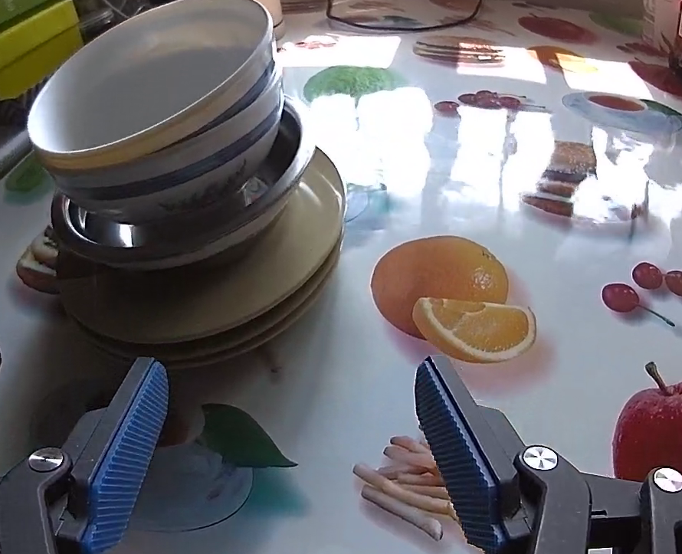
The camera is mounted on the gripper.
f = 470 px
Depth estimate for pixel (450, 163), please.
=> about 11.0 inches
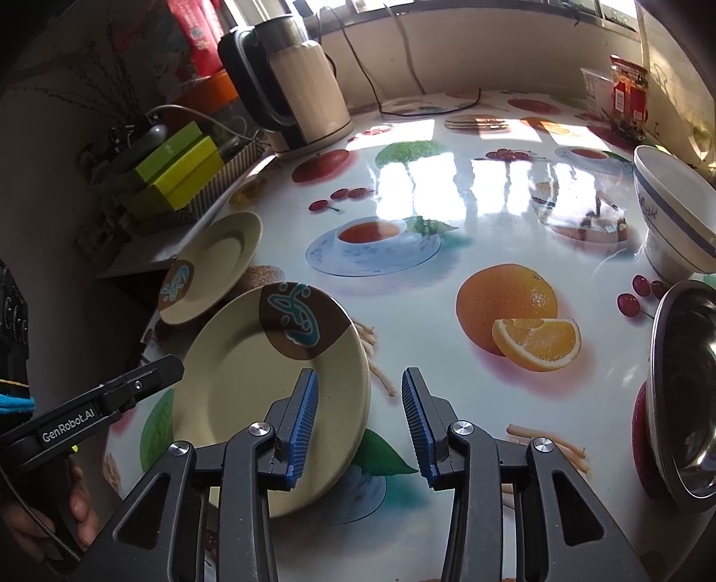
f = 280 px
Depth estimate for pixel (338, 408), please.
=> about 4.8 inches
